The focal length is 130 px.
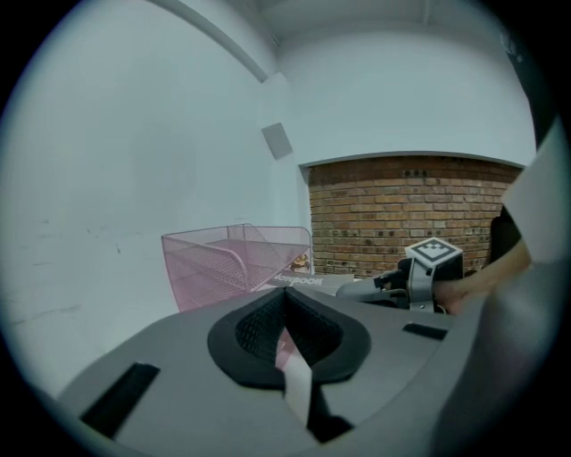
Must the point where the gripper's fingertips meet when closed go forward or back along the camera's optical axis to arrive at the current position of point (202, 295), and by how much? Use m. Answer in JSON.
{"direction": "forward", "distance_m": 0.093}

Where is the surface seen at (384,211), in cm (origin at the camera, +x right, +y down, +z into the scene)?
(67.1, -9.8, 77.8)

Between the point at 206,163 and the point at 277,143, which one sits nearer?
the point at 206,163

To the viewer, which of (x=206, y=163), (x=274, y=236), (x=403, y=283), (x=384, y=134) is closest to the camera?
(x=403, y=283)

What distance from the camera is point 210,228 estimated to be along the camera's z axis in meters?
0.412

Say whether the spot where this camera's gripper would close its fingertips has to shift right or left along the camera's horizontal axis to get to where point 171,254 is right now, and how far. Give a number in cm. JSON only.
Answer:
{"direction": "left", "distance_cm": 26.8}

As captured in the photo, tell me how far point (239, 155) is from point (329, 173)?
64.0cm

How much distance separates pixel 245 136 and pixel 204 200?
17.22 inches

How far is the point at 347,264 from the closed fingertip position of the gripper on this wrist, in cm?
95.7

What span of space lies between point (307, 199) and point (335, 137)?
0.469m

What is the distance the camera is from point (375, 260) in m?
0.825

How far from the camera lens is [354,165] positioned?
0.832 meters

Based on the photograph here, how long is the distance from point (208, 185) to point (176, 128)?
0.237 metres

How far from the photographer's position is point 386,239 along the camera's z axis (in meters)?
0.782

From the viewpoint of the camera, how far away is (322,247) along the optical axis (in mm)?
993

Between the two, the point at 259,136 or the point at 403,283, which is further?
the point at 259,136

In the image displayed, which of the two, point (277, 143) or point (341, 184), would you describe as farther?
point (341, 184)

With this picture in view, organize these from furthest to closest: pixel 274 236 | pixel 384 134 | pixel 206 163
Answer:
pixel 384 134 > pixel 206 163 > pixel 274 236

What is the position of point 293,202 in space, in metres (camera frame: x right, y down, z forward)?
(0.064, -0.158, 0.852)

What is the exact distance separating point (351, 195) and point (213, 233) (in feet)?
2.851

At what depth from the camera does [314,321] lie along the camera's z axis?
7.1 cm

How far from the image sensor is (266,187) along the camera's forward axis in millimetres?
791

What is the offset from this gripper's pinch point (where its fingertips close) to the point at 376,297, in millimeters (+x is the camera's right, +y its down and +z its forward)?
(109, 38, 30)

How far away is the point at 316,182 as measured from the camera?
3.188 feet

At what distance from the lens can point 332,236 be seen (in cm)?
95.4

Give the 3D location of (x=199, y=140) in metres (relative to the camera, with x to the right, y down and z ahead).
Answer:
(-0.316, -0.323, 0.404)

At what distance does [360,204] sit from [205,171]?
3.010ft
